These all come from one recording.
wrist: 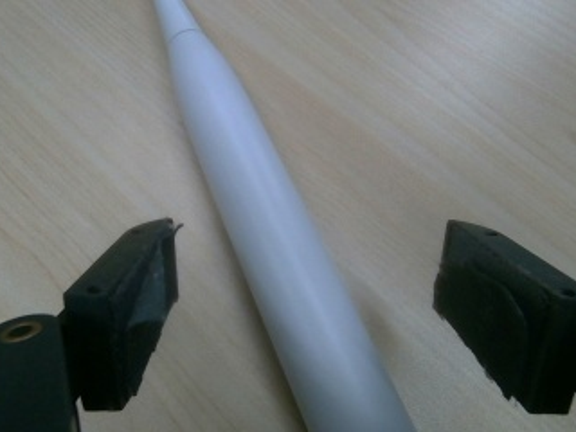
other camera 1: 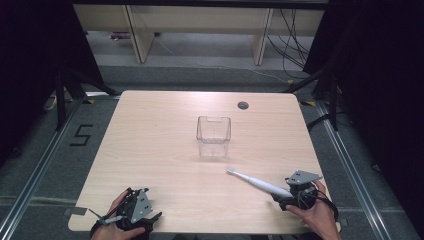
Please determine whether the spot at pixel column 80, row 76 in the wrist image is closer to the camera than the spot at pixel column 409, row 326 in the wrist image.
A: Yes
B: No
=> B
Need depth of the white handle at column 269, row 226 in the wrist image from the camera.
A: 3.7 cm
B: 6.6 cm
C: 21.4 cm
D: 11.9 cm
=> D
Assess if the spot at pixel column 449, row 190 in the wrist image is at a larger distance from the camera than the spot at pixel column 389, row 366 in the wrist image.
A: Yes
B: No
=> A
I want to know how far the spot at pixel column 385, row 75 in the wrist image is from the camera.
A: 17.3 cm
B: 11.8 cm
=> A
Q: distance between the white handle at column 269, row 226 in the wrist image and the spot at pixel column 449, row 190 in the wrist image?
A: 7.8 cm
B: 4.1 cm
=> A
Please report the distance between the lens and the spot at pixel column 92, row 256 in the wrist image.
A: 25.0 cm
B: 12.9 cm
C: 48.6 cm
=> B
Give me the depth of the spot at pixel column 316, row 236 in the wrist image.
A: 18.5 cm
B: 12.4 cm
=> B
